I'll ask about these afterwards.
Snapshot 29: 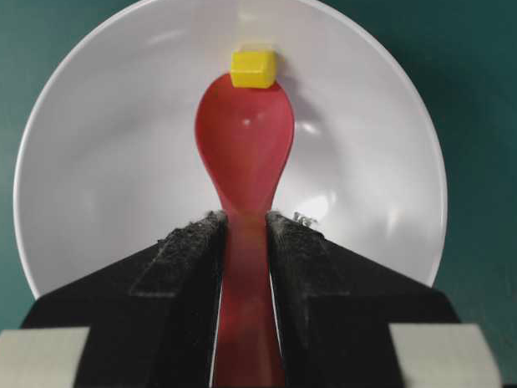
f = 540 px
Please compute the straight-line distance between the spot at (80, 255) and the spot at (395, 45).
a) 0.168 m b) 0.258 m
a)
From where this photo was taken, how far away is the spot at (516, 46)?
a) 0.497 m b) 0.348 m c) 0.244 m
c)
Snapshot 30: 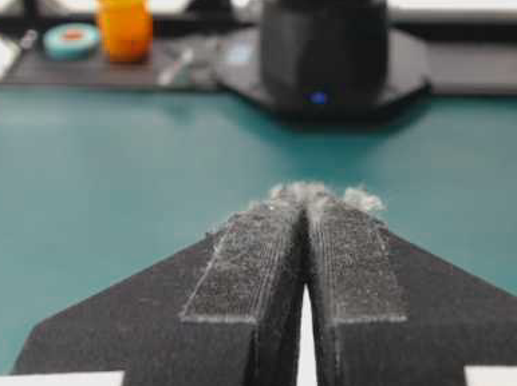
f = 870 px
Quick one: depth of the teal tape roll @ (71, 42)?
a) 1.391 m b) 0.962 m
b)
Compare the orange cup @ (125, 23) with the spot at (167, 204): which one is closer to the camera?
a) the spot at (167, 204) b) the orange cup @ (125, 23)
a)
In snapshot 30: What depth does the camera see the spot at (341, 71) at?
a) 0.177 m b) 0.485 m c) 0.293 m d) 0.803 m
d)
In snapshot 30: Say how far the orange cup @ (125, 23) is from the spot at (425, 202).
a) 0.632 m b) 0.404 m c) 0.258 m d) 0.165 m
b)
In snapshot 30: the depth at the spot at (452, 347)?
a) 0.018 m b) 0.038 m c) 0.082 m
c)
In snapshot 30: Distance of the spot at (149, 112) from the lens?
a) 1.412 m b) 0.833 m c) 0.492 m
b)
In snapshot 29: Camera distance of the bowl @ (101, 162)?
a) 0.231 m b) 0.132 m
a)
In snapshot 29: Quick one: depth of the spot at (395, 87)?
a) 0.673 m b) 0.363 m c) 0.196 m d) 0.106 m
c)
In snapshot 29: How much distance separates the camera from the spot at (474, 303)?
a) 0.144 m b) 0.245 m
b)
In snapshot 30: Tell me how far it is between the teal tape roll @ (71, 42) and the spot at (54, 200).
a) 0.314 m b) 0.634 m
a)
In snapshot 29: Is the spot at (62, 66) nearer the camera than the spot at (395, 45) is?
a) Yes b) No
a)
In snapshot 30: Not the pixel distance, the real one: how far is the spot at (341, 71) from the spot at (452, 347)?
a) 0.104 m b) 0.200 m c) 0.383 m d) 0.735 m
d)
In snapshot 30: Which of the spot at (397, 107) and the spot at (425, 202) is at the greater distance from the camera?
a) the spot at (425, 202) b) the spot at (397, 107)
b)
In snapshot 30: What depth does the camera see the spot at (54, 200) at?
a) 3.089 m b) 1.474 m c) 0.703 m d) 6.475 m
c)
